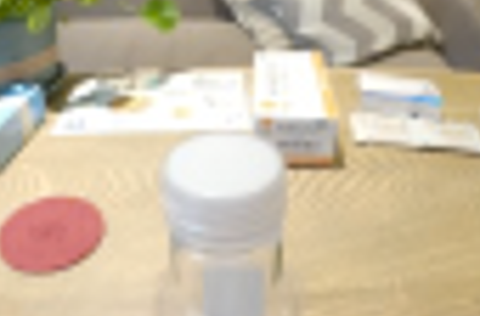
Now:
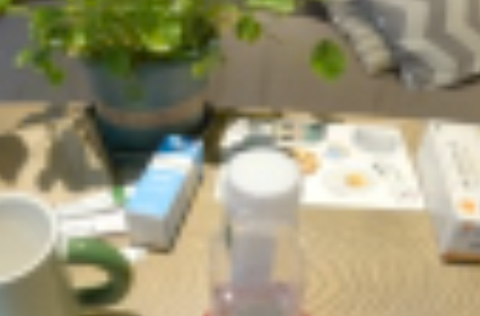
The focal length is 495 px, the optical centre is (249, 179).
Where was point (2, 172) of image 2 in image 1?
out of view
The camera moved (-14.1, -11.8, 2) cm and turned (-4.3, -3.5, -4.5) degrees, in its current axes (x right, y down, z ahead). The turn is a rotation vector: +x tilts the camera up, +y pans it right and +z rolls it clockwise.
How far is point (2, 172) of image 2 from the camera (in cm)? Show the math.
In image 1: out of view, so can't triangulate
Depth ≈ 45.2 cm
